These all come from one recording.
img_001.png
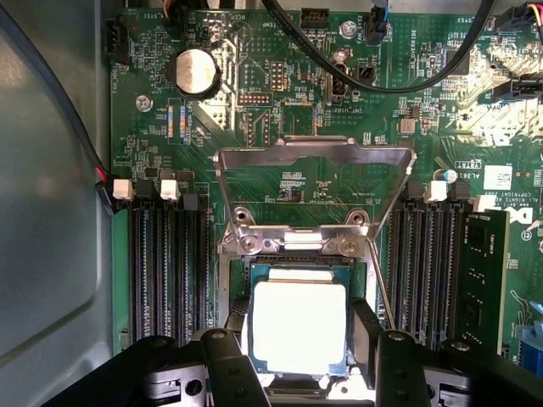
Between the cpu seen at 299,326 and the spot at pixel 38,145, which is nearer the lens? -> The spot at pixel 38,145.
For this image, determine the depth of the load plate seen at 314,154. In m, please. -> 0.099 meters.
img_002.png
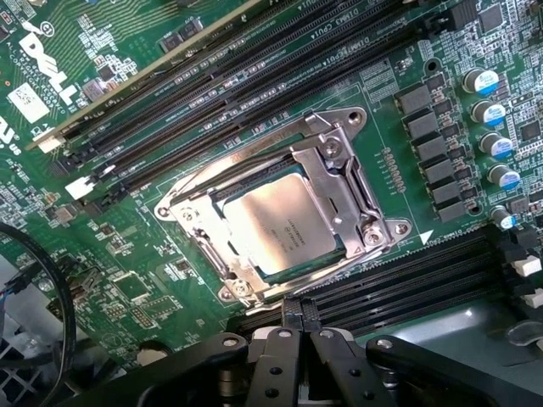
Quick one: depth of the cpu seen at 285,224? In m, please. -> 0.145 meters.
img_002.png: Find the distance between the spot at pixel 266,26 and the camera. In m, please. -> 0.117 meters.
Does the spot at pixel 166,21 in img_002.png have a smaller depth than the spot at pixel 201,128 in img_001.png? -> Yes.
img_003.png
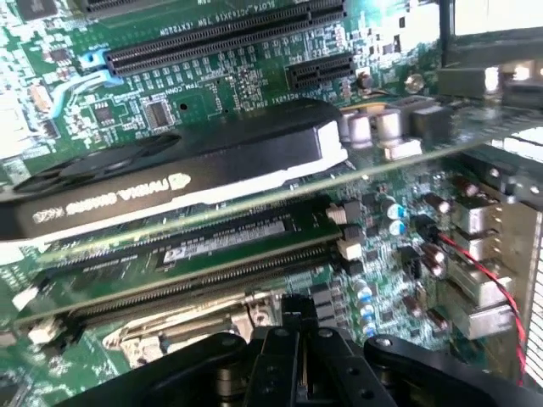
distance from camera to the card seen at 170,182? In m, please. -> 0.076 meters.
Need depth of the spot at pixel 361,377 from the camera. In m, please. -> 0.079 meters.
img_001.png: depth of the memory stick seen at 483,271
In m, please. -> 0.139 meters.
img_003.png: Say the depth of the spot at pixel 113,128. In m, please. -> 0.135 meters.
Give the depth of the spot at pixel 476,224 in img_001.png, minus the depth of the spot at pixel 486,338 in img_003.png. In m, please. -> -0.055 meters.
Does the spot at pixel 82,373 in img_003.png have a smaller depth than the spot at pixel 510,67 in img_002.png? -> No.
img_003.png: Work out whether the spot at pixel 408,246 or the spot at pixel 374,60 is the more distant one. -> The spot at pixel 408,246.
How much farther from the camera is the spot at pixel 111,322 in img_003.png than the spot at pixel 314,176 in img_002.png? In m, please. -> 0.034 meters.
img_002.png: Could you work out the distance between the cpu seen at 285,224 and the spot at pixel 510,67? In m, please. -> 0.102 meters.
